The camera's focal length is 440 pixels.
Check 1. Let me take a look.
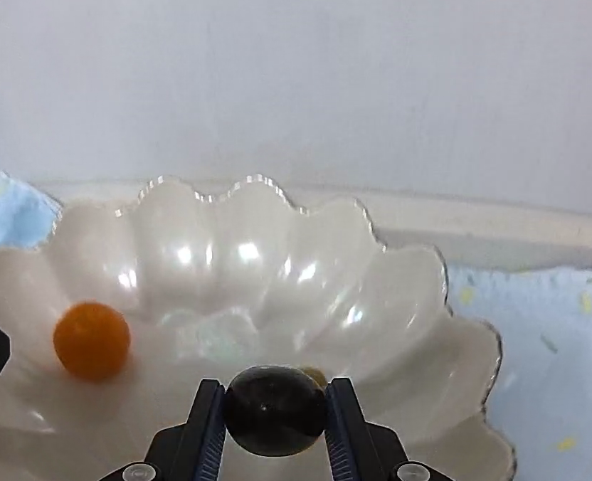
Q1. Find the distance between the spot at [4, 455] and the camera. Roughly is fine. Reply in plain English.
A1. About 17 cm from the camera.

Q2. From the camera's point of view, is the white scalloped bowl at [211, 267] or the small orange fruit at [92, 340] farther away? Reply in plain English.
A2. The white scalloped bowl.

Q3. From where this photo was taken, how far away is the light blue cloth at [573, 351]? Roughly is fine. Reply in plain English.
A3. Looks like 25 cm.

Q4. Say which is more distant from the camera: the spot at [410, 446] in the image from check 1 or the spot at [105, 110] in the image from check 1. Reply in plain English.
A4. That's the spot at [105, 110] in the image from check 1.

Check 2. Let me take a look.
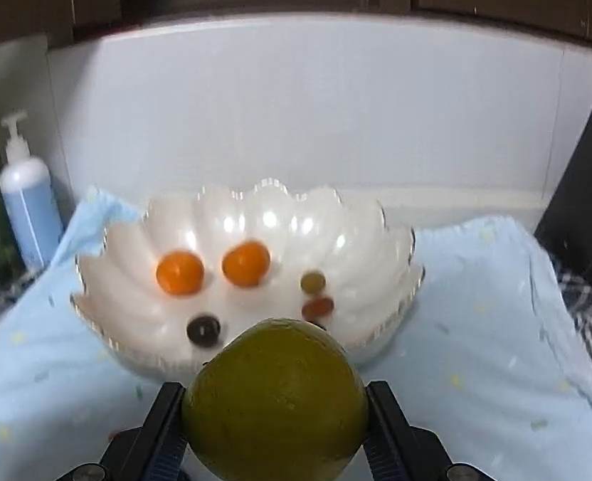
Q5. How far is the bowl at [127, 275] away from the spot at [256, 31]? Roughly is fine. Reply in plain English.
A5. It's about 27 cm.

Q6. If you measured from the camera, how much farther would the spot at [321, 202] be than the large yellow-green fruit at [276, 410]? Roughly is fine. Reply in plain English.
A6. 37 cm behind.

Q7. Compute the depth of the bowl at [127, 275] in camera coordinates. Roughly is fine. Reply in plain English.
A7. The depth is 39 cm.

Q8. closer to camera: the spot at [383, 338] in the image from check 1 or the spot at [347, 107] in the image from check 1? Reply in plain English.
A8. Should be the spot at [383, 338] in the image from check 1.

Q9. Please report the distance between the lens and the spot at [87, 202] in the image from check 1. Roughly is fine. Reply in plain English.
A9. The depth is 26 cm.

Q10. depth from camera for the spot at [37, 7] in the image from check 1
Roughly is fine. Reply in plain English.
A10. 22 cm or so.

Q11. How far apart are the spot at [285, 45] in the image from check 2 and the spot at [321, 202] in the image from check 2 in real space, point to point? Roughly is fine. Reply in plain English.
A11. Best guess: 17 cm.

